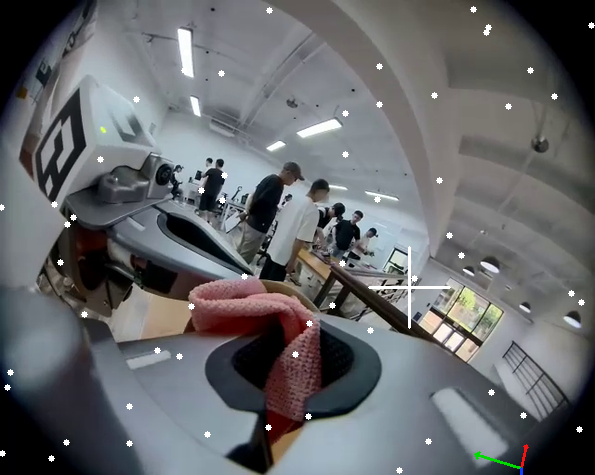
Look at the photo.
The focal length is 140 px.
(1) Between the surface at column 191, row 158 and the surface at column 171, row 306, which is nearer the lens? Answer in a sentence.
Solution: Out of the surface at column 171, row 306 and the surface at column 191, row 158, closest to the camera is the surface at column 171, row 306.
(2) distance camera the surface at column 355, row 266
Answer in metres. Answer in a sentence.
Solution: Relative to the camera, the surface at column 355, row 266 sits at a depth of 3.24 m.
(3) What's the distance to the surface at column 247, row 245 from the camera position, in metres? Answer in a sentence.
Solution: The scene depth at the surface at column 247, row 245 is 1.76 m.
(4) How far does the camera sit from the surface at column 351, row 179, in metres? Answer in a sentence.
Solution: Measured from the camera, the surface at column 351, row 179 is 6.03 m away.
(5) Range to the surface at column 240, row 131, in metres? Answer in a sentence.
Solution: The distance from the camera to the surface at column 240, row 131 is 4.35 m.
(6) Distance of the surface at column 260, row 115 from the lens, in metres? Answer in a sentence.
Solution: From where the picture was taken, the surface at column 260, row 115 is about 3.70 m away.
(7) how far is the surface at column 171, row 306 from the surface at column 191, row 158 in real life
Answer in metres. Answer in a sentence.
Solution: The surface at column 191, row 158 and the surface at column 171, row 306 are 6.34 m apart.
